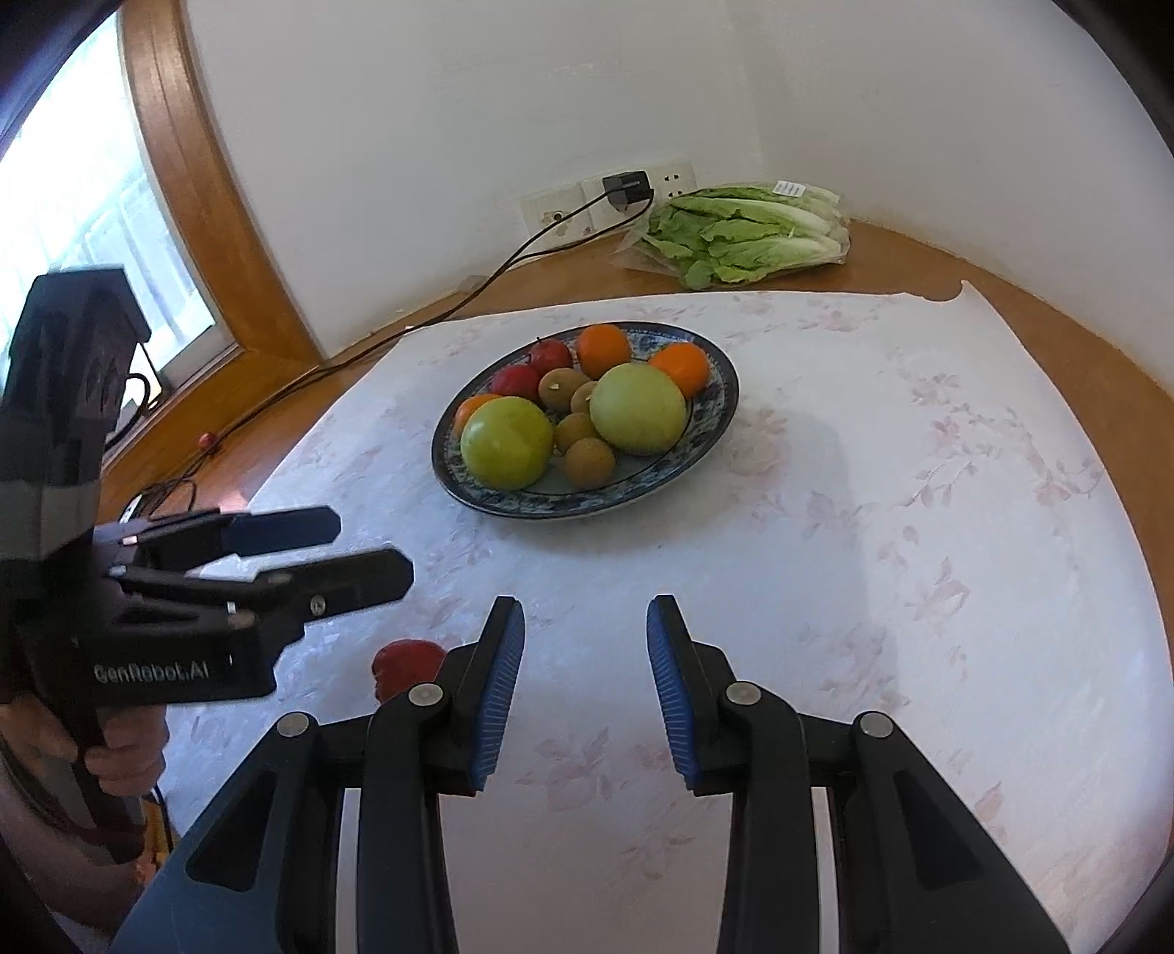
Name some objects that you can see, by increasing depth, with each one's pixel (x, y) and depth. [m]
1. red fruit: [400, 665], 0.146 m
2. green round fruit: [636, 408], 0.198 m
3. brown kiwi fruit: [589, 463], 0.204 m
4. green round fruit: [506, 444], 0.204 m
5. blue patterned plate: [553, 497], 0.217 m
6. brown kiwi fruit: [575, 427], 0.220 m
7. orange fruit: [687, 364], 0.225 m
8. brown kiwi fruit: [557, 389], 0.249 m
9. red fruit: [523, 381], 0.258 m
10. orange fruit: [599, 348], 0.260 m
11. red fruit: [545, 356], 0.267 m
12. green lettuce: [734, 234], 0.348 m
13. black power plug: [624, 190], 0.483 m
14. white wall socket: [539, 210], 0.529 m
15. white wall socket: [669, 180], 0.553 m

